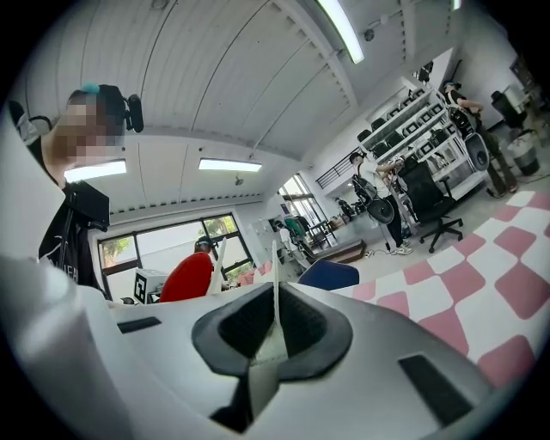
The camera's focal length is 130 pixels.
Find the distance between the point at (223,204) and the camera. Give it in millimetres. 3570 millimetres
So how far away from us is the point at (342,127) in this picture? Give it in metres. 2.565 metres
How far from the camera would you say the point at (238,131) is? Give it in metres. 1.908 metres
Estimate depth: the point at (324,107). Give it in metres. 2.111 metres
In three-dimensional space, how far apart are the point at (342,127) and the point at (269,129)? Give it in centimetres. 186.3 centimetres
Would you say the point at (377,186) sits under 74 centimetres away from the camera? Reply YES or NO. NO
